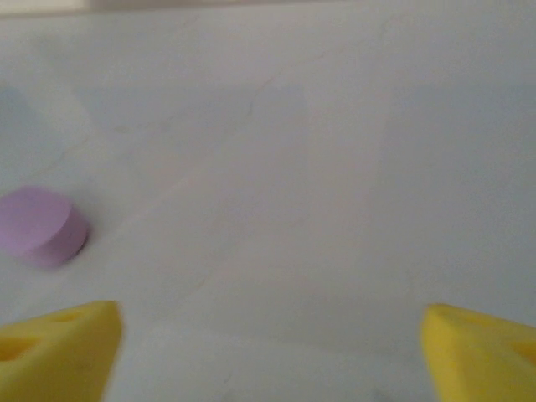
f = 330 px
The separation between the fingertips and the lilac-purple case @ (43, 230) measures 6 in.
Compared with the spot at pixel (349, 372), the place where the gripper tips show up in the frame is higher.
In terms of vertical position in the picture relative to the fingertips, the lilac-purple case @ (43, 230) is further up.
